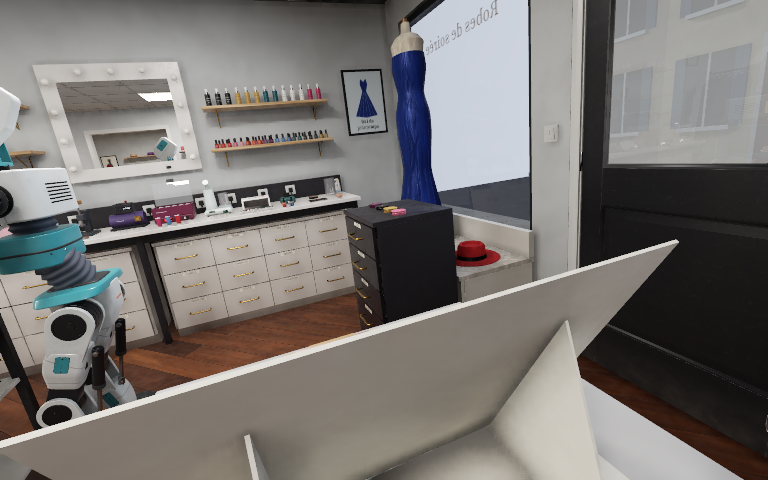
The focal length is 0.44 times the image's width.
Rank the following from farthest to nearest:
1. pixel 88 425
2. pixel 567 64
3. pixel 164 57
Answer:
pixel 164 57 > pixel 567 64 > pixel 88 425

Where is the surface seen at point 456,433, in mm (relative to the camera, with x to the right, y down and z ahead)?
(86, 229, 420)

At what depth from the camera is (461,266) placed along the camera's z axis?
2071 millimetres

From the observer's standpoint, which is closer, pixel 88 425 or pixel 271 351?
pixel 88 425

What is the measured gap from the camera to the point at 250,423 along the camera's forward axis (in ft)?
0.680

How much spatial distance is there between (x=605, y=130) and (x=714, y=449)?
131.7cm

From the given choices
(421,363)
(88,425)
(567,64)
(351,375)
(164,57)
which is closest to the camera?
(88,425)

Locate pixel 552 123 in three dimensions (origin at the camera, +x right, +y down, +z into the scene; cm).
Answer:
(85.8, -59.3, 180.6)

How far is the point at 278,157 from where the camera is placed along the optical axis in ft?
10.433

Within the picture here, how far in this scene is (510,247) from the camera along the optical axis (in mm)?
2215

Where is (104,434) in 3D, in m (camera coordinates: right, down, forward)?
(-0.127, 0.088, 0.161)

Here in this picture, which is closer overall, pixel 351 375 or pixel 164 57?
pixel 351 375

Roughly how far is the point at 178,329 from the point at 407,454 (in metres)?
2.834

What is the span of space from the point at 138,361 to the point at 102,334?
1143mm

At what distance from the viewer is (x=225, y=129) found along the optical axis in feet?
9.784

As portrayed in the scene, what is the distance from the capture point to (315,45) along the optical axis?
311.3 cm

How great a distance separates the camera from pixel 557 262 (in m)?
1.953

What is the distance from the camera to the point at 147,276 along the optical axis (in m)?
2.483

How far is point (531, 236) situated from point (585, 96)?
2.536ft

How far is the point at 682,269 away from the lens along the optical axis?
1.397 m

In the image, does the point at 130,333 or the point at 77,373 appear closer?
the point at 77,373

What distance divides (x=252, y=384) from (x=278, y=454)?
0.359 ft

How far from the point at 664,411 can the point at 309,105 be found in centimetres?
316.9
